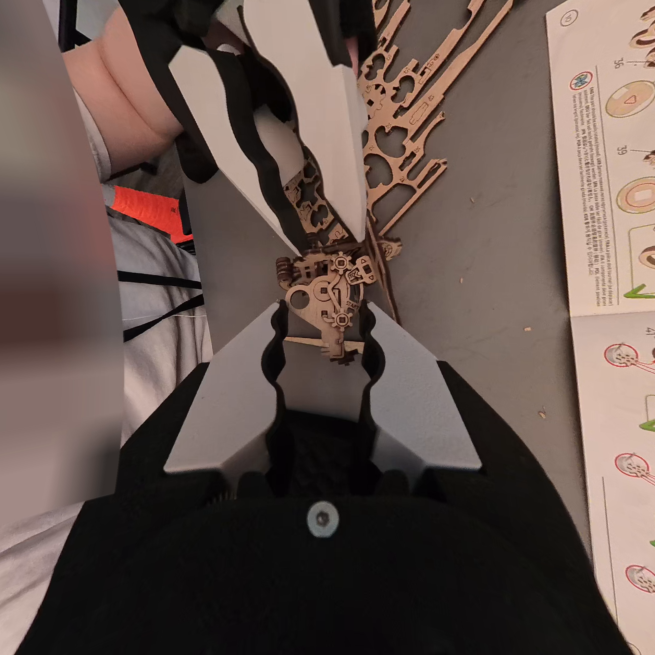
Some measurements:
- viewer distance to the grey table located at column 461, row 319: 16.1 cm.
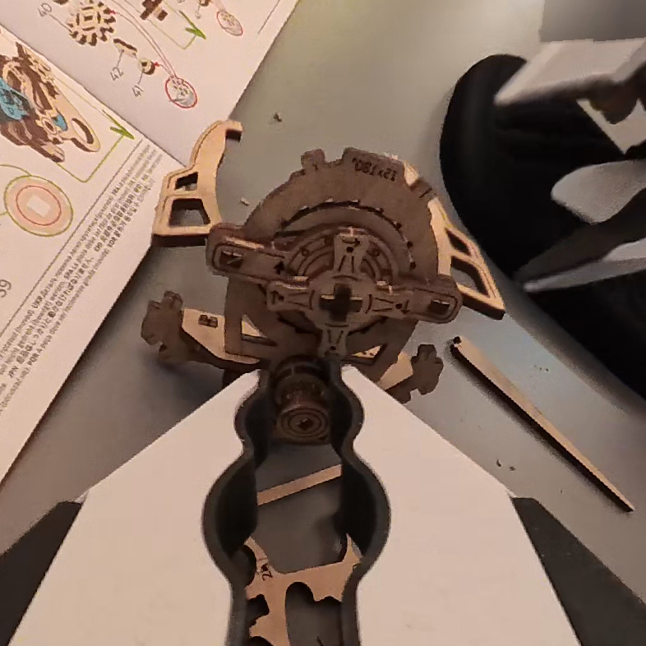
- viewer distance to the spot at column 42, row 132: 16.7 cm.
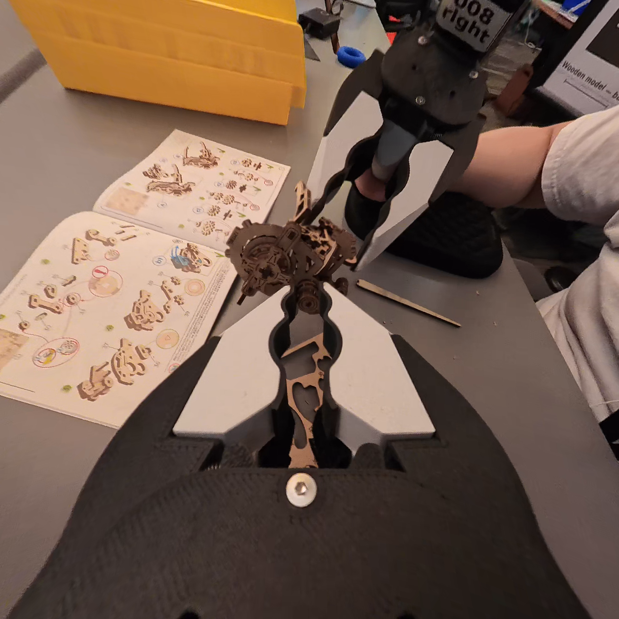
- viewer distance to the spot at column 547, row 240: 154.9 cm.
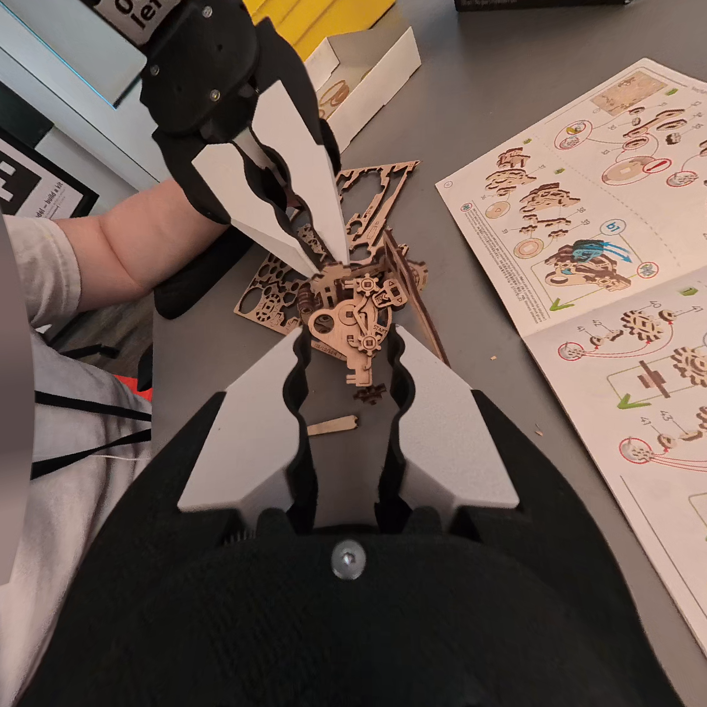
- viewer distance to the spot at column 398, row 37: 31.5 cm.
